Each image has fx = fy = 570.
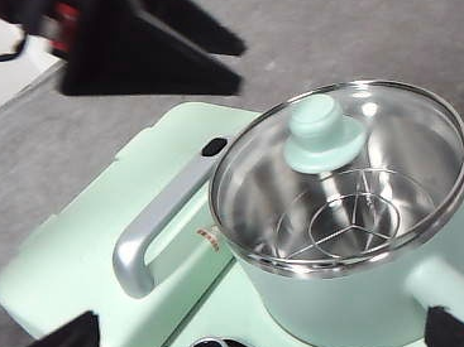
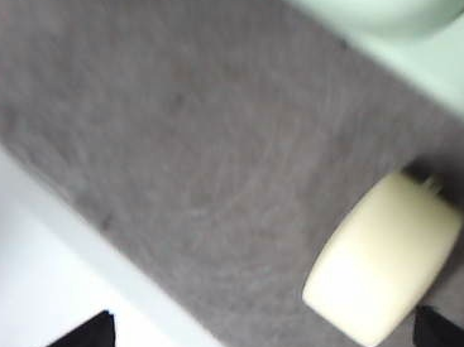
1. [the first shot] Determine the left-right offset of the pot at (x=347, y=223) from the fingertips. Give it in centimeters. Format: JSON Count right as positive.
{"right_cm": 5}
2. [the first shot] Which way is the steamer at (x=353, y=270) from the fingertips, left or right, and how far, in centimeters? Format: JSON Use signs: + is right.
{"right_cm": 5}
